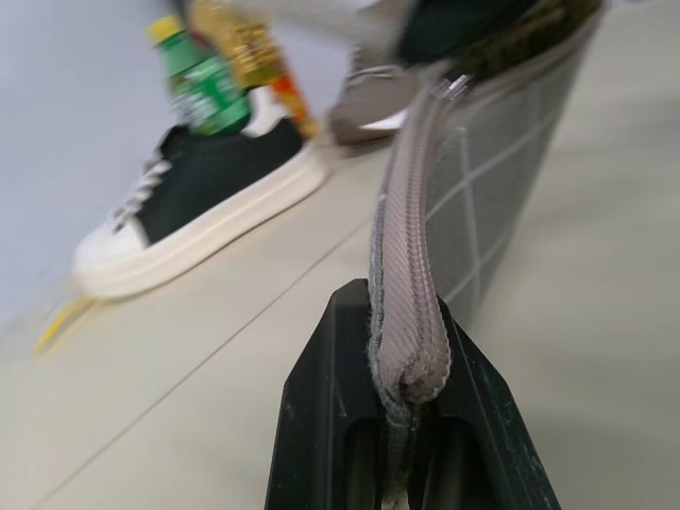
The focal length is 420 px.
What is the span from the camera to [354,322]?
0.07 meters

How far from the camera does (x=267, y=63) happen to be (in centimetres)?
52.5

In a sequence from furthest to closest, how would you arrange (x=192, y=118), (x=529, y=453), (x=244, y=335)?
(x=192, y=118) → (x=244, y=335) → (x=529, y=453)

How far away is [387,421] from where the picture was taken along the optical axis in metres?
0.06

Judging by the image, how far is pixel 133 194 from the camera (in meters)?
0.38

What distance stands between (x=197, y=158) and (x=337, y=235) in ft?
0.49

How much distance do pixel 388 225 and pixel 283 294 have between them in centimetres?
21.0

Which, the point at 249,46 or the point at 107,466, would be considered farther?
the point at 249,46

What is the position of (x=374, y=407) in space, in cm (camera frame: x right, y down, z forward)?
(0.5, 2.0, 5.6)

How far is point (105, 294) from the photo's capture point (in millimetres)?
377

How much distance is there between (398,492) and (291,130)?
0.37 metres

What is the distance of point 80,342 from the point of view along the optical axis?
35.0 cm

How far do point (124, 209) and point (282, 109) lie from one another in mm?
170

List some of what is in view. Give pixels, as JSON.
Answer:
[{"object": "grid pouch", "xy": [500, 158]}]

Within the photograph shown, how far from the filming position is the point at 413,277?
0.07m

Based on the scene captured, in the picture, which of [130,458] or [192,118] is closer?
[130,458]

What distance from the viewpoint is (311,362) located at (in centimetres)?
6.5

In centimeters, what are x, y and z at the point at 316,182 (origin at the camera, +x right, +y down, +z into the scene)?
(-2.2, -7.3, 40.5)
